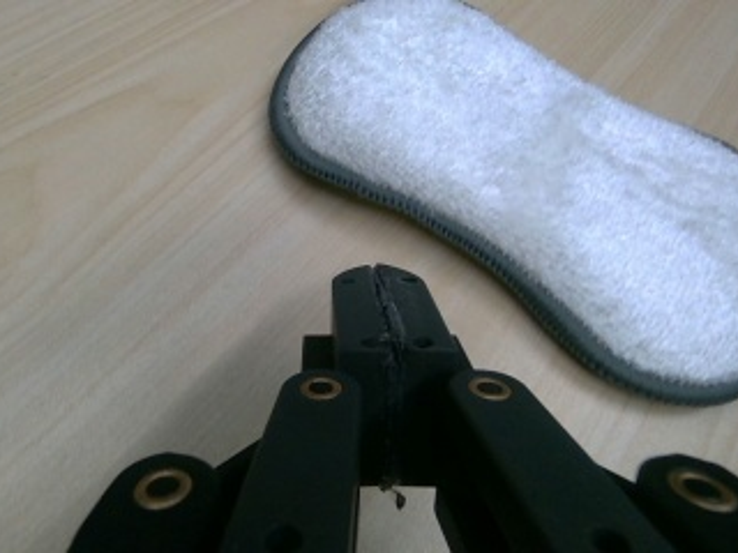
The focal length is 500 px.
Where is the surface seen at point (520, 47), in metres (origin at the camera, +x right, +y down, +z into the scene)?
(0.050, -0.076, 0.170)

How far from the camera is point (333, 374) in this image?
76mm

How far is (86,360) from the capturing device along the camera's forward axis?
4.59 inches

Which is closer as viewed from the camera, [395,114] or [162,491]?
[162,491]

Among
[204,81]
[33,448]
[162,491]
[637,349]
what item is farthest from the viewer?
[204,81]

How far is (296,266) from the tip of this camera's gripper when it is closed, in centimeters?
3.5

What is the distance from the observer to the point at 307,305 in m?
0.135

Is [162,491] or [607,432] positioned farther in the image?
[607,432]

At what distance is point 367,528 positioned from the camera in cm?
11.3

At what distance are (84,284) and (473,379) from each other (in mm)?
103

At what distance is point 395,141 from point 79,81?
0.103 m

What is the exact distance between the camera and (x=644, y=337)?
5.40 inches

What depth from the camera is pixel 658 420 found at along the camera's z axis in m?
0.142

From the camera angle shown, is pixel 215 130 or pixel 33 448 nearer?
pixel 33 448

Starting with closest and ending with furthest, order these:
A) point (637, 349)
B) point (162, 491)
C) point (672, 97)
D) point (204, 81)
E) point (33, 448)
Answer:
point (162, 491)
point (33, 448)
point (637, 349)
point (204, 81)
point (672, 97)

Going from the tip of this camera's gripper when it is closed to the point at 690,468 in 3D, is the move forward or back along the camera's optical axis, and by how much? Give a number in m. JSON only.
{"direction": "back", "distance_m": 0.053}

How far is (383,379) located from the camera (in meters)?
0.080

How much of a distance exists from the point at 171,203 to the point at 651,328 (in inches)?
5.33

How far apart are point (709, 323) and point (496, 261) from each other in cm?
5.7

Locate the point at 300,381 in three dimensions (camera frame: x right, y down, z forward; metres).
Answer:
(-0.010, 0.016, 0.074)

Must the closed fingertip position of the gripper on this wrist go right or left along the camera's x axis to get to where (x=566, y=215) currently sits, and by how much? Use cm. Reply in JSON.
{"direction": "right", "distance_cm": 5.4}

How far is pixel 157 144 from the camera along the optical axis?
0.148 meters

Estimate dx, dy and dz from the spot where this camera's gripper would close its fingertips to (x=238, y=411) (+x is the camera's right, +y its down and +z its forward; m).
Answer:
(-0.032, 0.025, 0.005)

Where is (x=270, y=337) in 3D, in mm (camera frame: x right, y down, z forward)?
(-26, 16, 129)

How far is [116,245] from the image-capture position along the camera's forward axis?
0.131 m

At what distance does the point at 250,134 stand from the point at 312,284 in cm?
5.5

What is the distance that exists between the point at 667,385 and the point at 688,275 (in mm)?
31
